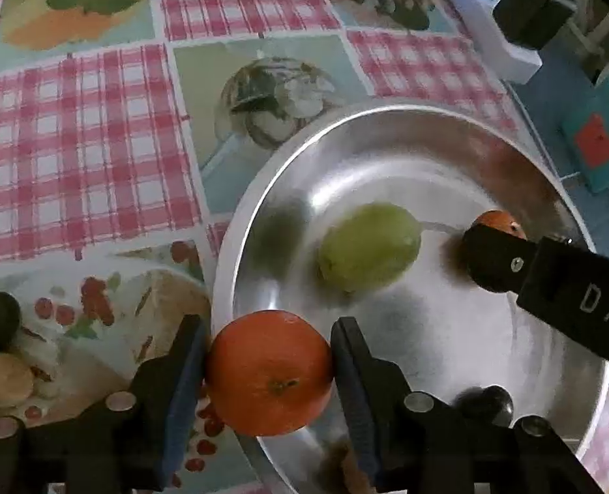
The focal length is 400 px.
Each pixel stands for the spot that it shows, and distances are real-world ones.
**How far is the spot at pixel (x=430, y=293) located from the spot at pixel (x=85, y=76)? Tell me briefly.**
Straight line: 0.23 meters.

**how far away is the spot at pixel (x=104, y=93) from the camera in this shot
Tell me briefly.**
Around 0.19 meters.

**How far away from the viewer does the spot at pixel (x=486, y=306) sit? Answer in a sentence.**
The depth is 0.22 meters.

**How far back from the lens is the spot at pixel (x=85, y=76)? Tell me briefly.**
Around 0.19 meters.

**What's the camera's distance to the spot at pixel (x=98, y=80)? Tell me briefly.**
Estimated at 0.20 meters.

**Is the spot at pixel (x=147, y=383) more than 0.03 meters from where the picture was taken? (yes/no)**
Yes.

**What depth does the camera see the spot at pixel (x=132, y=0) at? Tell me briefly.**
Estimated at 0.22 meters.

